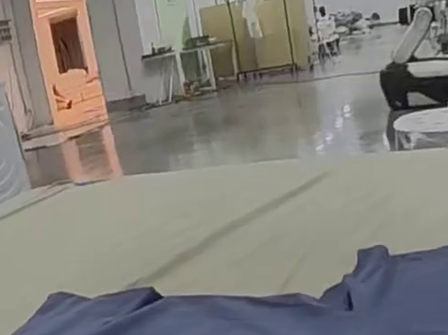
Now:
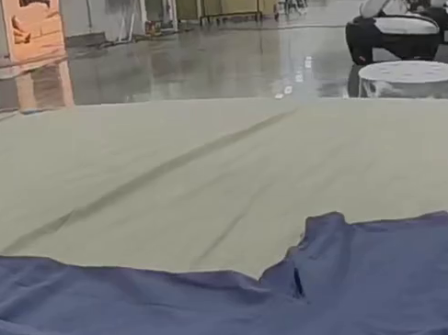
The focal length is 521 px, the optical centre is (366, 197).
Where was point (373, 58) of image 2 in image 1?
[408, 103]
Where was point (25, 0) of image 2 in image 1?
[63, 67]
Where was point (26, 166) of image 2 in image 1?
[88, 237]
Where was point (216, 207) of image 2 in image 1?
[268, 269]
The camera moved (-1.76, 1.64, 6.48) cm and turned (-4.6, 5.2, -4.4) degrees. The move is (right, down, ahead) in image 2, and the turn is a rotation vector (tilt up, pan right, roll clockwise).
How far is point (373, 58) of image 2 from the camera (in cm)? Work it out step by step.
Match in image 1: (408, 103)
Lens distortion: small
Corrected for the turn = (408, 103) rotated by (4.6, -5.2, 4.4) degrees = (370, 61)
Parallax in x = 370 − 373 = -3 px, too small to triangulate
Depth by eye ≈ 380.9 cm
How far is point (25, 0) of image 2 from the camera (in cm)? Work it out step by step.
Match in image 1: (63, 67)
Lens distortion: too large to triangulate
Depth by eye ≈ 632.4 cm
